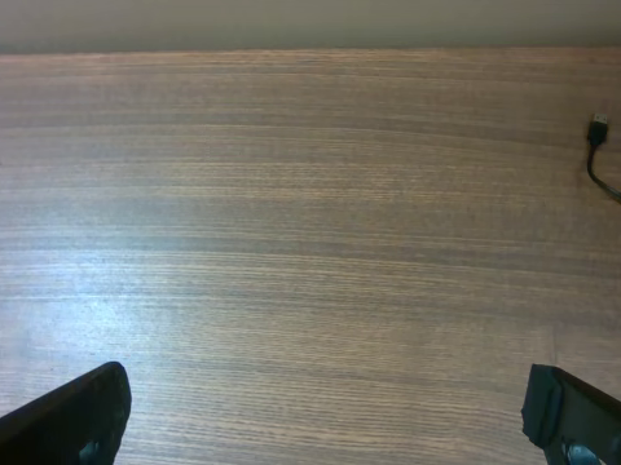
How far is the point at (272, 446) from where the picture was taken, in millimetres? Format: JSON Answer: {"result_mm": 324}
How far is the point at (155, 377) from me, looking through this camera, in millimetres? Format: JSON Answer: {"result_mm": 353}
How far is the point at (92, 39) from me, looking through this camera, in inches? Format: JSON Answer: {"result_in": 19.0}
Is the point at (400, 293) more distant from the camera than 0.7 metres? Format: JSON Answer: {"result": false}
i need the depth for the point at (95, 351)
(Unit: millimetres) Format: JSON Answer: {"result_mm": 367}
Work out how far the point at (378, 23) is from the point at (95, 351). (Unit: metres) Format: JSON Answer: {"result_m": 0.412}
